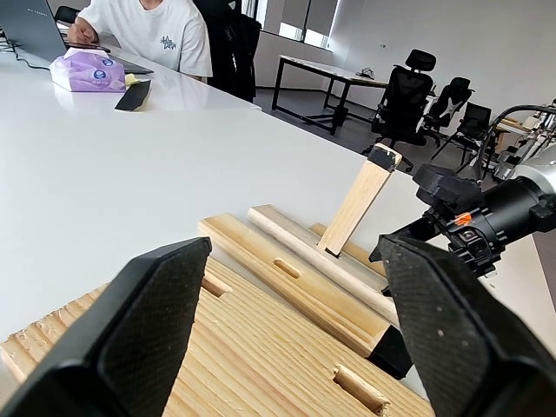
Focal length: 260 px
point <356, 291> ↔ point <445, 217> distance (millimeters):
108
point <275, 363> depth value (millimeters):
179
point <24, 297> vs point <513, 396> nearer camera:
point <513, 396>
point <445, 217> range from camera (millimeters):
242
